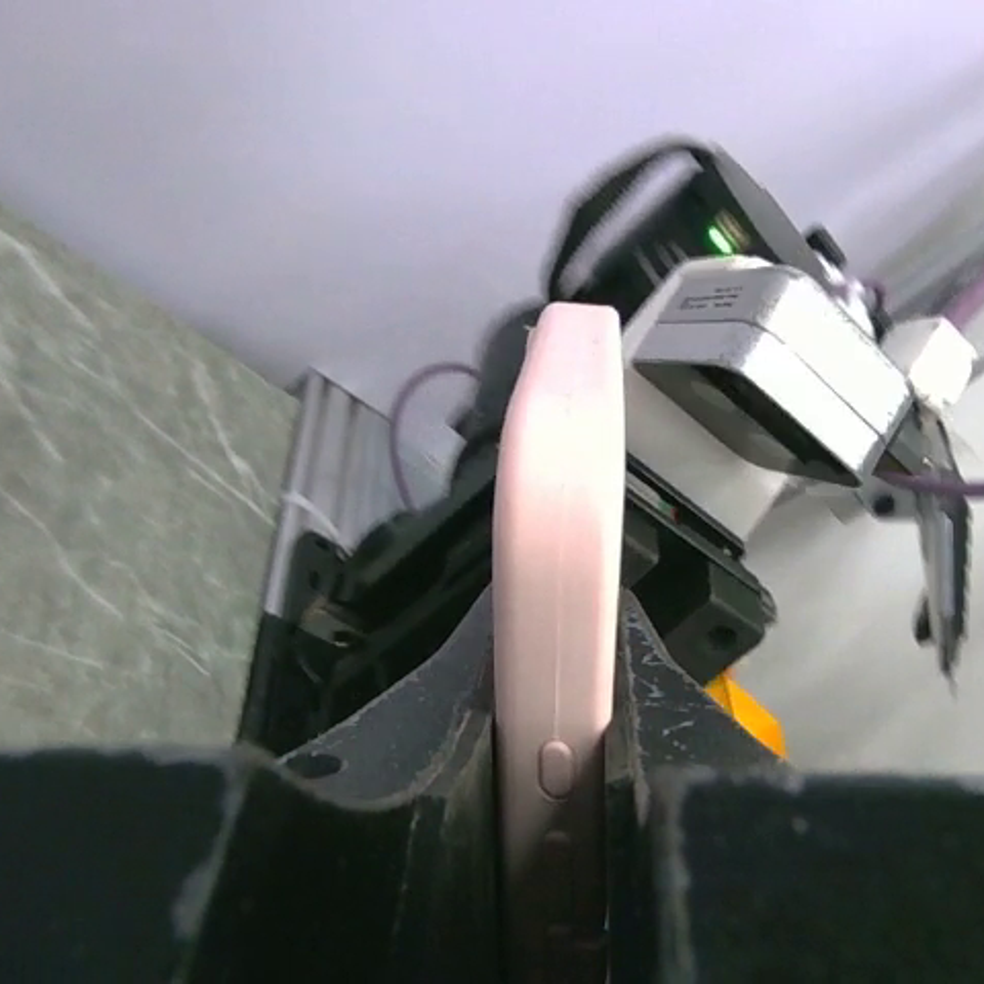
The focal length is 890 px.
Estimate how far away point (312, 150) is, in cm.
63.5
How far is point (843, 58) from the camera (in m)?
0.68
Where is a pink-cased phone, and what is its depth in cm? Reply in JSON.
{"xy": [562, 435], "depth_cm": 8.4}
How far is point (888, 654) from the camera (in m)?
1.51
